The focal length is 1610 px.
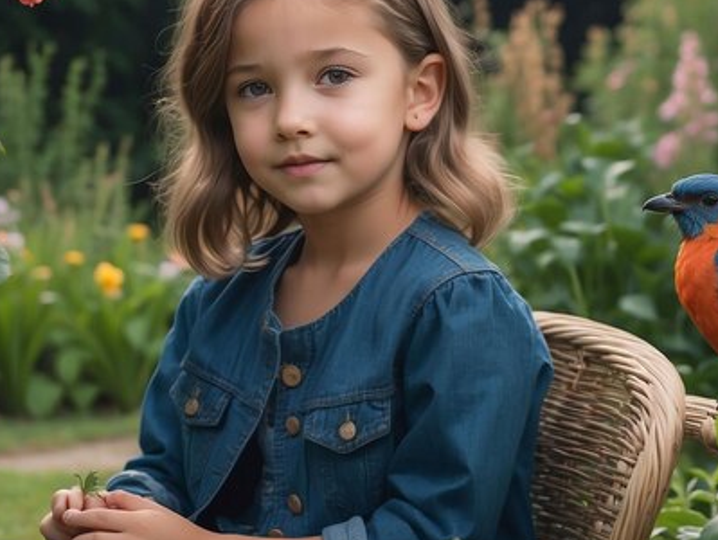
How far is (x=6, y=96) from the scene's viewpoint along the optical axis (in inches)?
304

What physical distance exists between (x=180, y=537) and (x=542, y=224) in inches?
111

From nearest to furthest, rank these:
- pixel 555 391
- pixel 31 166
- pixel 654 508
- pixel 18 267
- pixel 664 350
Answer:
1. pixel 654 508
2. pixel 555 391
3. pixel 664 350
4. pixel 18 267
5. pixel 31 166

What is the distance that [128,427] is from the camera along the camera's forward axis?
5.86 meters

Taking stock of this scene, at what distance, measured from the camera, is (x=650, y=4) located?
400 inches

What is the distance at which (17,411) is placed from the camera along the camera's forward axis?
6145 millimetres

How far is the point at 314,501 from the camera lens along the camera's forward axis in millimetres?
2138

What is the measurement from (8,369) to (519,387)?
169 inches

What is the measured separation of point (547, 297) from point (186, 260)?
206 cm

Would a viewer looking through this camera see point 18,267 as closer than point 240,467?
No

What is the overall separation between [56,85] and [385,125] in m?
8.67

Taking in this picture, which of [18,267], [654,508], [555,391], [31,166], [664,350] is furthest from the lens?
[31,166]

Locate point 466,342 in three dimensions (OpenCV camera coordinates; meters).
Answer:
(0.14, 0.09, 2.03)

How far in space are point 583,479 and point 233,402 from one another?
1.63ft

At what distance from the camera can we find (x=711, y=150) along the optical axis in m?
7.66

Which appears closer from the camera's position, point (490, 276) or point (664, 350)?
point (490, 276)

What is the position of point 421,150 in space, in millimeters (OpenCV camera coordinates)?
(92, -175, 2354)

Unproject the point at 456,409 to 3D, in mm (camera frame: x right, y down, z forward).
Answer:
(119, 171, 1983)

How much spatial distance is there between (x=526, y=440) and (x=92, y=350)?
4.26 meters

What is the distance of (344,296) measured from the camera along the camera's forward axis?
88.3 inches

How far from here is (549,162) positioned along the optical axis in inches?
257

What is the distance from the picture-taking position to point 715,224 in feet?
6.97
